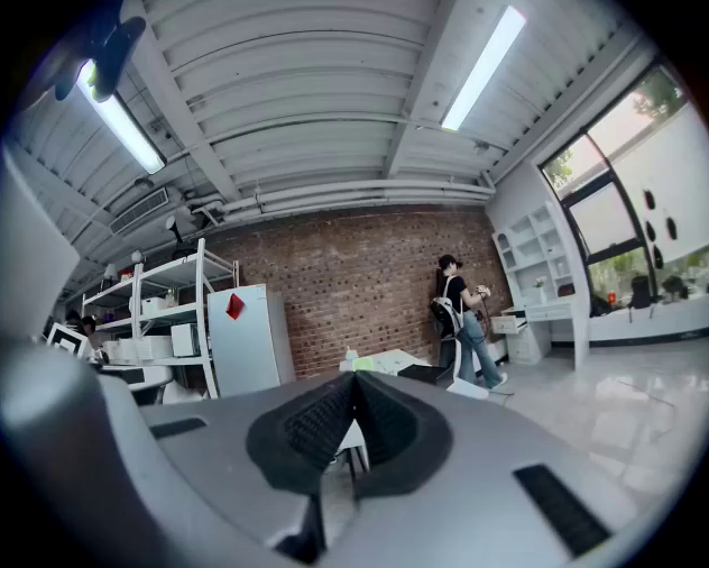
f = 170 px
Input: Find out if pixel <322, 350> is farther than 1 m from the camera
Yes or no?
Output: Yes
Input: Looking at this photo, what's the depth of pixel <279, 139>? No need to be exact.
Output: 1.3 m
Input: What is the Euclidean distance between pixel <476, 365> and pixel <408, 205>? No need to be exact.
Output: 2.4 m
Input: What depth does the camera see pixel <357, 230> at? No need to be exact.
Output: 2.1 m
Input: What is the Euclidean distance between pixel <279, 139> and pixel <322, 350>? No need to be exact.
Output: 2.2 m
